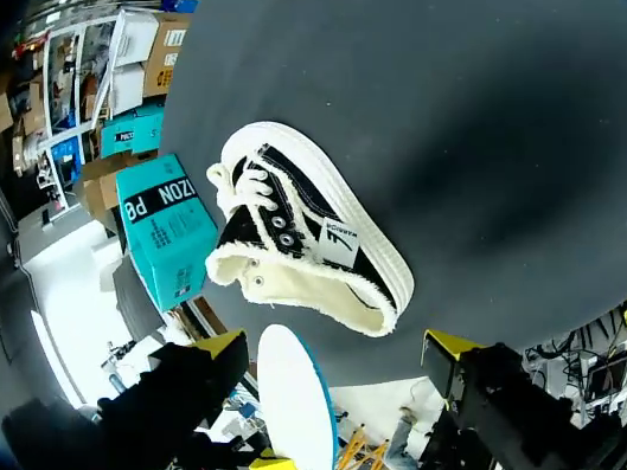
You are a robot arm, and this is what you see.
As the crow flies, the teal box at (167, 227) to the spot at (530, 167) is 494 mm.
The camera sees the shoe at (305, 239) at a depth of 189 mm.
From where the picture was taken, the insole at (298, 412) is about 170 mm away.
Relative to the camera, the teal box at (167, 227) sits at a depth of 391 mm.
